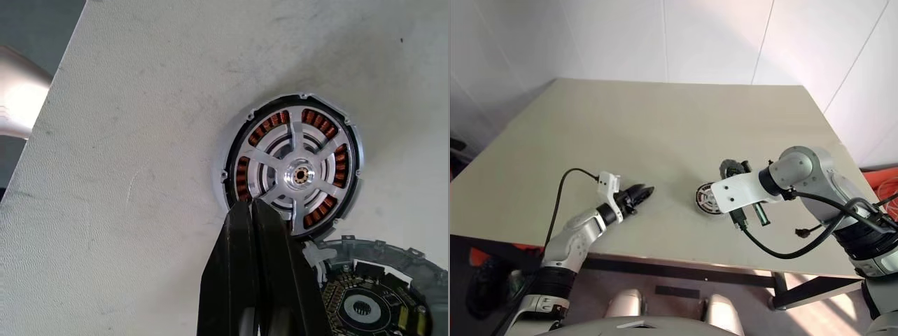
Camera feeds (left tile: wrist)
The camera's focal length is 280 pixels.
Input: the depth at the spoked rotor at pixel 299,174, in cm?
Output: 14.6 cm or so.
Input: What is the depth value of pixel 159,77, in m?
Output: The depth is 0.169 m.
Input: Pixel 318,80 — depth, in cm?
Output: Estimated at 18.9 cm.
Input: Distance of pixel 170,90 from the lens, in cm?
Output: Estimated at 17.2 cm.
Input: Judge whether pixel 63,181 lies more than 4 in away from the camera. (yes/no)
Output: yes
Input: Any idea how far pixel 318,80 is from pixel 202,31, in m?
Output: About 0.084 m.
